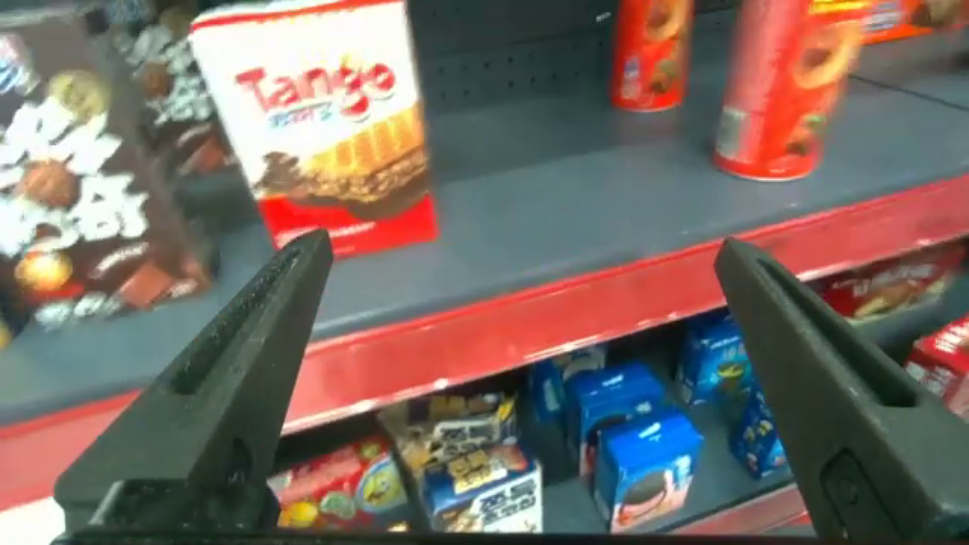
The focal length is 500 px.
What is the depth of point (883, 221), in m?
0.335
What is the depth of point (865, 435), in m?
0.076
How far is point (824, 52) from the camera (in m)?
0.299
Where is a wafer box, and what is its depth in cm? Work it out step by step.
Location: (326, 123)
Opposite edges: (229, 140), (422, 112)
Size in the image = sqrt((422 - 229)**2 + (140 - 112)**2) = 195 px
True size ~ 9.9 cm
Depth = focal length * true size / size in the image = 500 * 9.9 / 195 = 25.4 cm
